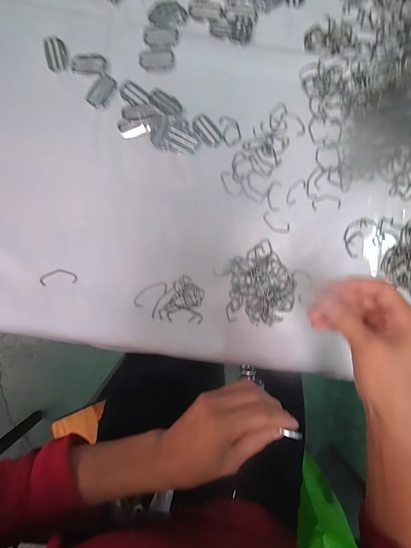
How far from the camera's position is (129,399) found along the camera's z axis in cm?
44.9

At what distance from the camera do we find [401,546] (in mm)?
217

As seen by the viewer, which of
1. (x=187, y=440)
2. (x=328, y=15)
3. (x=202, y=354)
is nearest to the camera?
(x=187, y=440)

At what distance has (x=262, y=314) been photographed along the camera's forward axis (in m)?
0.354

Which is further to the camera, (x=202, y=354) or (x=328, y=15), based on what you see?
(x=328, y=15)

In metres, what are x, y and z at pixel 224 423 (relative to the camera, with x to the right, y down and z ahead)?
(0.015, 0.124, 0.228)

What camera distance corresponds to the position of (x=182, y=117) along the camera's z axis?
362 millimetres

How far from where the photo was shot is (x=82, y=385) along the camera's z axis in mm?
1080

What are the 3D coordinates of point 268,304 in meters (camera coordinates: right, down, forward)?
(0.082, 0.040, 0.355)

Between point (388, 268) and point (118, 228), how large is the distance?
362 millimetres

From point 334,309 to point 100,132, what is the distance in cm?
35.3

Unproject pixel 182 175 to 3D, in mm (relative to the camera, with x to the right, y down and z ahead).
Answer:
(-30, -131, 363)

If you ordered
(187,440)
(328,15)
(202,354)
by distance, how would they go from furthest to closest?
(328,15) → (202,354) → (187,440)

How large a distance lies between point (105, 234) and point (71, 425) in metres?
0.365

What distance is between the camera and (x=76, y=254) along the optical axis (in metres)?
0.353

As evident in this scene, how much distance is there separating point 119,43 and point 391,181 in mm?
409

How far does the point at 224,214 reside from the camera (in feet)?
1.193

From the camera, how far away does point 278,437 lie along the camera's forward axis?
24.9 cm

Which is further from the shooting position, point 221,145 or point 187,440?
point 221,145

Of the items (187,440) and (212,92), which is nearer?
(187,440)

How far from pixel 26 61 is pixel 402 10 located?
1.683ft

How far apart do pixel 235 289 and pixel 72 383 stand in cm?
100.4

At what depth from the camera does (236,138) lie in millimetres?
366
